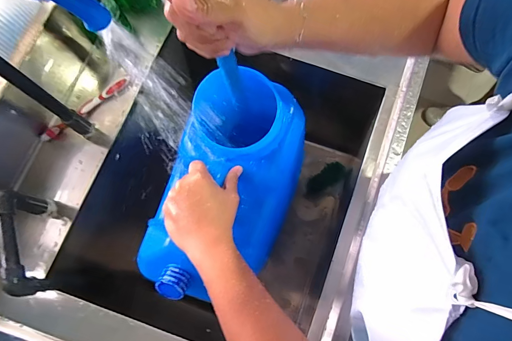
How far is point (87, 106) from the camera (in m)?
0.57
